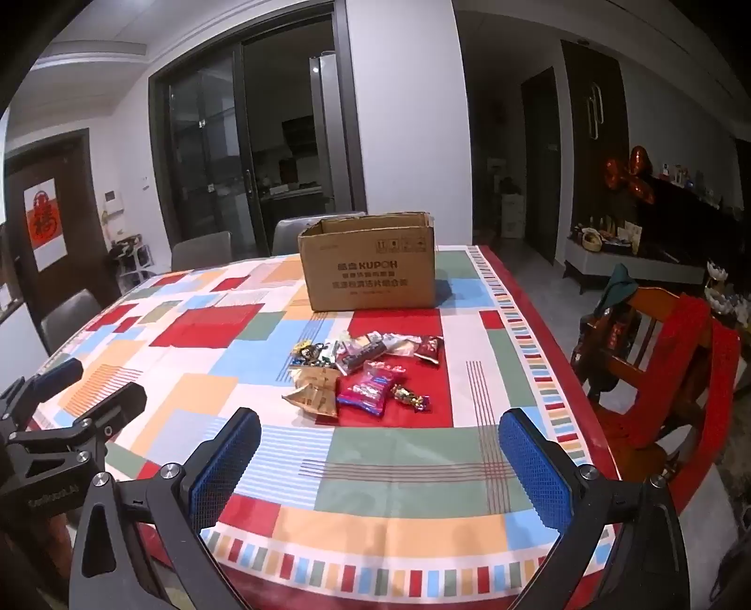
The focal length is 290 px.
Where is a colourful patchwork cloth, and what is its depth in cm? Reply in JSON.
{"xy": [408, 507], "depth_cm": 22.2}
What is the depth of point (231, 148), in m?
1.479
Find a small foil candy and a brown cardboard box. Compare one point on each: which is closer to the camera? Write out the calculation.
Small foil candy: at (421, 403), depth ≈ 31.6 cm
Brown cardboard box: at (366, 261), depth ≈ 48.2 cm
Compare the depths: 31.6 < 48.2
Closer to the camera: small foil candy
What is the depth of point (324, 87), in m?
1.325
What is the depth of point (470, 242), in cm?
159.0
